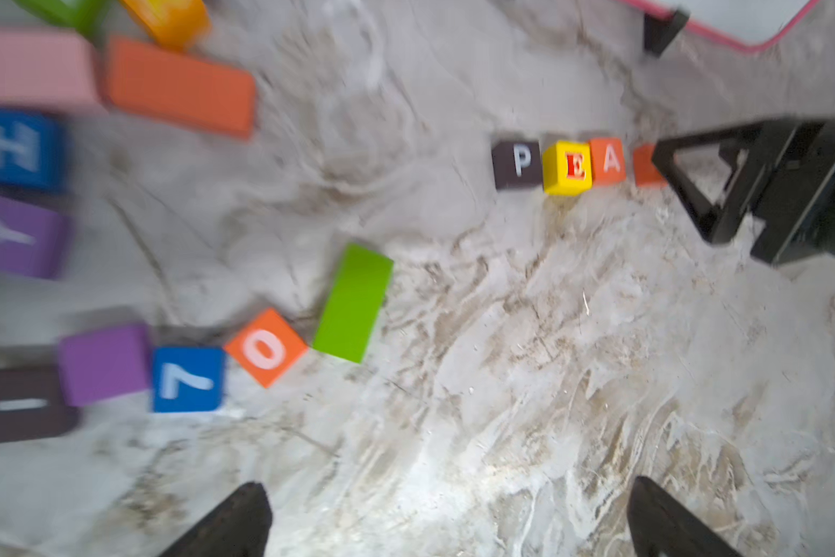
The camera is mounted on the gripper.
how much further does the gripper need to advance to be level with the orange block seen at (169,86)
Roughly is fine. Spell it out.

fourteen centimetres

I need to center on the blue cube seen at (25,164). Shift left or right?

left

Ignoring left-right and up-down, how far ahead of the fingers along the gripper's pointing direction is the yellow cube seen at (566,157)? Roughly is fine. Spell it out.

twenty centimetres

